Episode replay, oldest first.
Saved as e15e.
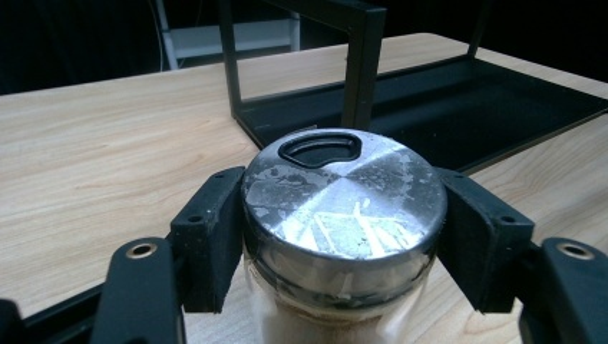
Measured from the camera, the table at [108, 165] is 22.5 centimetres away.
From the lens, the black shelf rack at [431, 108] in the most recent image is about 31.4 centimetres away.
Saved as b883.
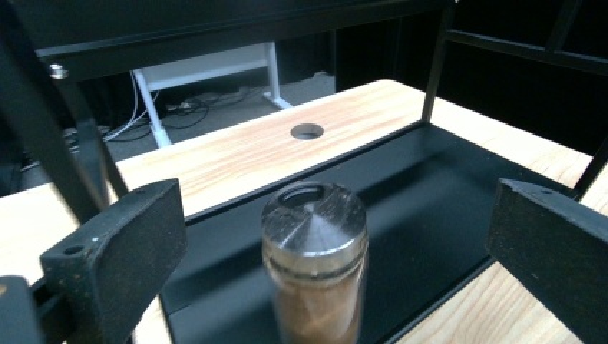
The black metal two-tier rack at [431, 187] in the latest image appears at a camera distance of 31.6 centimetres.
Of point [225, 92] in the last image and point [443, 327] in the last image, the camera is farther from point [225, 92] in the last image.
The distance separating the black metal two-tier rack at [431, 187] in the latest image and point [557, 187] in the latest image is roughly 12.3 centimetres.
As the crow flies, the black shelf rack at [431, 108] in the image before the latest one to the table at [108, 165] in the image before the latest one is 29.1 centimetres.
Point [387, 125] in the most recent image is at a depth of 44.6 centimetres.
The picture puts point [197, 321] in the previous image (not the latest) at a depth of 13.5 centimetres.
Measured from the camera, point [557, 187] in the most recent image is 30.8 centimetres away.
